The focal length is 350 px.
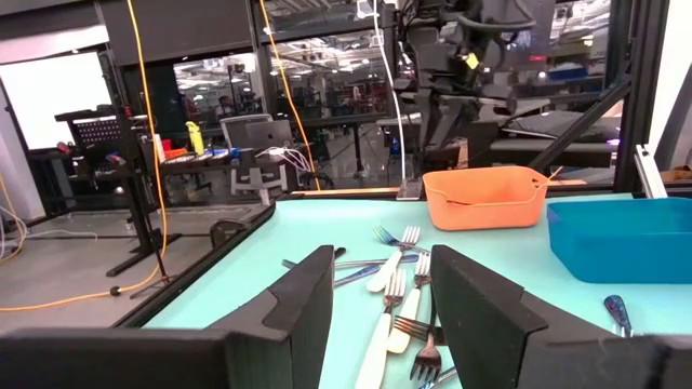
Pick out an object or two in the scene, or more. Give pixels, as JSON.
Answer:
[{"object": "salmon-red rectangular tray", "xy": [483, 199]}]

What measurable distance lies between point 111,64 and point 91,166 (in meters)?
1.800

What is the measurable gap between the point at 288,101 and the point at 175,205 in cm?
160.6

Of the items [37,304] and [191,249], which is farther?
[191,249]

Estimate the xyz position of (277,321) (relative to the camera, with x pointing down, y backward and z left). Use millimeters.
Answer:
(21, -61, 12)

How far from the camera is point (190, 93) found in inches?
138.54

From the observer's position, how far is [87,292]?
2314mm

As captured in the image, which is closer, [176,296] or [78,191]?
[176,296]

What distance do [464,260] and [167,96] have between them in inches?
159.30

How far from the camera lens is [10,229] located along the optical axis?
339.3cm

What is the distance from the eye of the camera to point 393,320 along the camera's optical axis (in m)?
0.395

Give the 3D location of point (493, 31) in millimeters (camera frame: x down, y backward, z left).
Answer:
(-219, -456, -190)

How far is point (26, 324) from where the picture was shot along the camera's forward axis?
2010 millimetres

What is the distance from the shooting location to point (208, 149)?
2.459 meters

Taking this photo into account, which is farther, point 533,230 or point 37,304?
point 37,304

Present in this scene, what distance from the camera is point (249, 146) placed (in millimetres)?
2439

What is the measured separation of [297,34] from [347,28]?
500 mm

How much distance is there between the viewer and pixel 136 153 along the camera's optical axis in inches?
84.20
